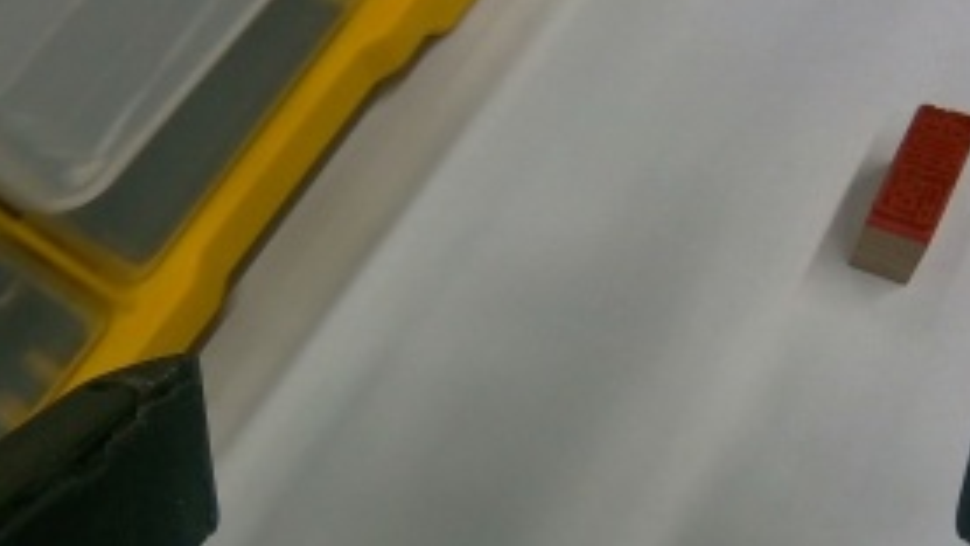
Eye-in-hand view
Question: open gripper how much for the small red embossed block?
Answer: 0.5 in

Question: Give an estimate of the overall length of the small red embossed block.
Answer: 1.6 in

